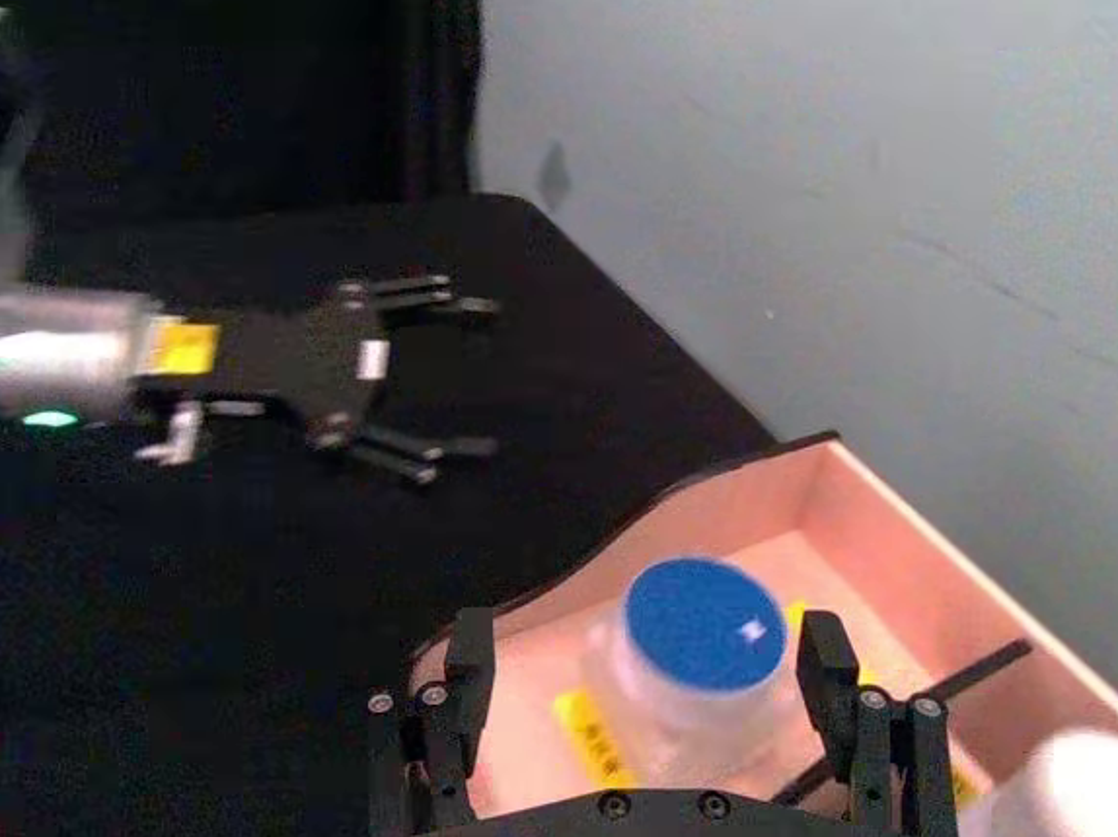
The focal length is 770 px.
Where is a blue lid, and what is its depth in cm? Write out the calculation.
Position in the image: (706, 623)
Edges: (626, 624), (783, 624)
Apparent span = 783 - 626 = 157 px
Physical span ≈ 5.0 cm
Distance from the camera = focal length * physical span / apparent span = 770 * 5.0 / 157 = 24.5 cm
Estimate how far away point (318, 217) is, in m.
0.748
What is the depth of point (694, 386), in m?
0.591
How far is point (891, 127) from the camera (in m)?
0.407
